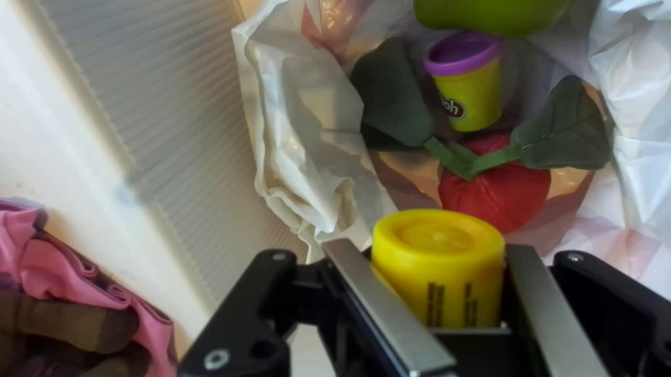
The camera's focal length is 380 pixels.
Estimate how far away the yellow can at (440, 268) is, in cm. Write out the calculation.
True size: about 3.7 cm
Opposite edges: (371, 262), (503, 274)
Size in pixels = sqrt((503 - 371)^2 + (274 - 262)^2) = 133 px
Distance = focal length * true size / size in pixels = 380 * 3.7 / 133 = 10.6 cm
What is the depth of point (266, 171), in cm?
23.5
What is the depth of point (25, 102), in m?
0.194
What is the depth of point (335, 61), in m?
0.280
